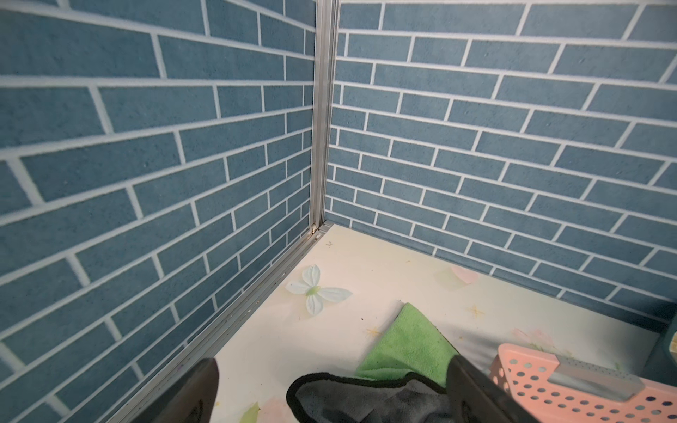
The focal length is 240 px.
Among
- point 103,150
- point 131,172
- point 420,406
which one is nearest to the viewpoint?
point 103,150

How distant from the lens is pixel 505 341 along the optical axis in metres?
0.380

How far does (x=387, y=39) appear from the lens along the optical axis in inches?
16.96

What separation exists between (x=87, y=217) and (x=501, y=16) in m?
0.571

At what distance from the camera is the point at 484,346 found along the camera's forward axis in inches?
14.57

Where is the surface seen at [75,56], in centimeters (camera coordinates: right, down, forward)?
(-19.3, -12.1, 18.0)

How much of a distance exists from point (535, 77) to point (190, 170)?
51.8cm

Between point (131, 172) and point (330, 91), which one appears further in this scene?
point (330, 91)

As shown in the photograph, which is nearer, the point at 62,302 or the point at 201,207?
the point at 62,302

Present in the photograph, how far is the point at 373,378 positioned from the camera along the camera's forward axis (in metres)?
0.308

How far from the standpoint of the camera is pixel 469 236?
51.3 centimetres

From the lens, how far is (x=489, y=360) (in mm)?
352

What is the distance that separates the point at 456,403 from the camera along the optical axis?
85 millimetres

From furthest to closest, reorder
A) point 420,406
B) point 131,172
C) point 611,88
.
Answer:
point 611,88 > point 420,406 > point 131,172

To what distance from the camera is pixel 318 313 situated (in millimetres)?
389

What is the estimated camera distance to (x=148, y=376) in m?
0.321

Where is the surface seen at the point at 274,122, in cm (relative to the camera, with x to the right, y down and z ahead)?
(-10.2, -17.4, 42.4)

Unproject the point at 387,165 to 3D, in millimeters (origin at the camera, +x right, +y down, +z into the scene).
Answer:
(126, -126, 531)

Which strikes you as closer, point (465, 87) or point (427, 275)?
point (465, 87)

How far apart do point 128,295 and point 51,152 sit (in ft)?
0.511

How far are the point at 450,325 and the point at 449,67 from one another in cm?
41.2

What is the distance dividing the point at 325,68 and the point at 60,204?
1.452ft

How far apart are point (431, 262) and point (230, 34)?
0.514m
